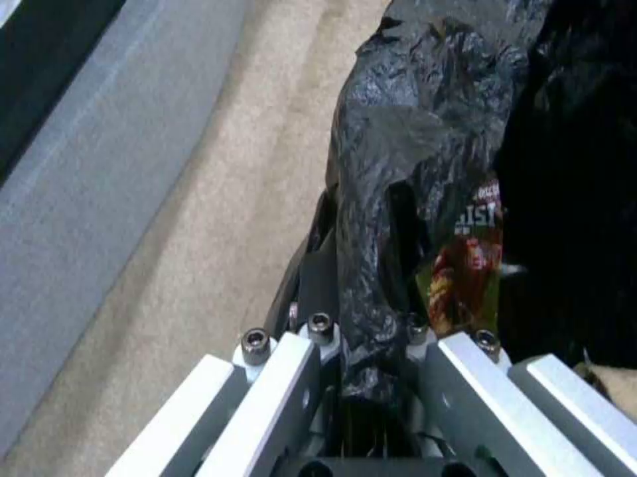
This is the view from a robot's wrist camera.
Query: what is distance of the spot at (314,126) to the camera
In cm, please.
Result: roughly 55.1 centimeters
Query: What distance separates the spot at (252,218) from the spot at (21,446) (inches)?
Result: roughly 13.5 inches
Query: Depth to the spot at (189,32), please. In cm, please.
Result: roughly 43.9 centimeters
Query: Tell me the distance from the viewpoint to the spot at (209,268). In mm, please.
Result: roughly 460 millimeters
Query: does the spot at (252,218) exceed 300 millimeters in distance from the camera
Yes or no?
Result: yes
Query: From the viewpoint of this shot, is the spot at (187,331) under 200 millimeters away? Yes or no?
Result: no
